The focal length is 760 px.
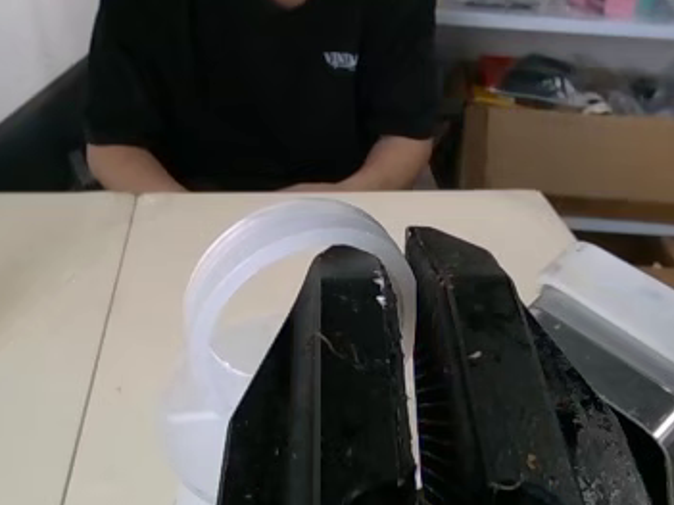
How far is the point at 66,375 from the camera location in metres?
0.49

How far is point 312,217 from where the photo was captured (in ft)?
0.39

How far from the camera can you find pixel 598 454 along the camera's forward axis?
67 millimetres

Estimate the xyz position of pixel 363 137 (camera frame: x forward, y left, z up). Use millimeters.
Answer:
(1102, -39, 171)

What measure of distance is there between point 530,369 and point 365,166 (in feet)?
3.35

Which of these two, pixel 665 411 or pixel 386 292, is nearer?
pixel 386 292

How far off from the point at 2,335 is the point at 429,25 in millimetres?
710

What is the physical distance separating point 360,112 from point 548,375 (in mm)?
1018

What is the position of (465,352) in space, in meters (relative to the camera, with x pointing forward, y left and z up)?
(0.070, -0.012, -0.009)

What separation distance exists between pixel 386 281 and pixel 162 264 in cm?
55.0

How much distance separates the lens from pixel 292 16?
93.9cm

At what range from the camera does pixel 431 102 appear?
1067mm

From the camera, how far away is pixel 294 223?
0.397 feet

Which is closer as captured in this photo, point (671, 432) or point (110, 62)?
point (671, 432)

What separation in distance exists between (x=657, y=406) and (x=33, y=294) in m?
0.51

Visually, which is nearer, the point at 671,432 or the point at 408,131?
the point at 671,432

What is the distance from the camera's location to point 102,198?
2.310 ft

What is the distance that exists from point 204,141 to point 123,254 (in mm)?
435

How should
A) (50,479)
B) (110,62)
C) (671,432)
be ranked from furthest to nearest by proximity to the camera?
1. (110,62)
2. (50,479)
3. (671,432)

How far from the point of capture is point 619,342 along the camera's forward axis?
150 mm

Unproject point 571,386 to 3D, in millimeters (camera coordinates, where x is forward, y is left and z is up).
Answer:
(73, -22, -13)

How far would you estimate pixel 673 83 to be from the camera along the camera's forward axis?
183.0 centimetres

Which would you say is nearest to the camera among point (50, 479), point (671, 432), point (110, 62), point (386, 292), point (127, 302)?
point (386, 292)
